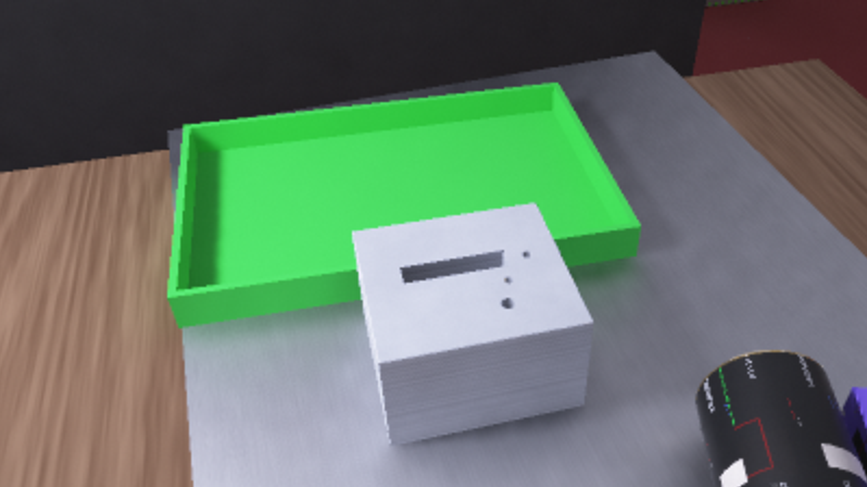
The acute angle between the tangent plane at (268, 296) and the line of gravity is 0°.
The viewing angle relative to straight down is 50°.
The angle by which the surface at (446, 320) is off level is 0°.
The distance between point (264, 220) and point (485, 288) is 21cm.
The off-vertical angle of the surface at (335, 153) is 90°.
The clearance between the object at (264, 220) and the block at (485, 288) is 1cm.
